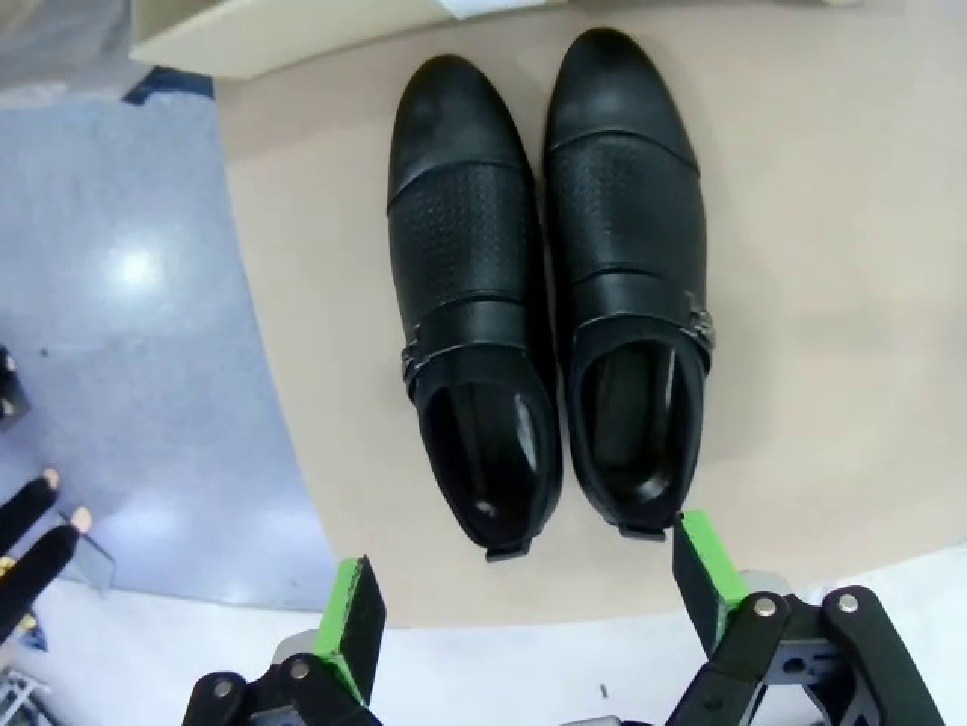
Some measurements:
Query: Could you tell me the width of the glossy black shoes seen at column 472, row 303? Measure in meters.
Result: 0.079
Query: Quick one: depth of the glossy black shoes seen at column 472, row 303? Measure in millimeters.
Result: 255
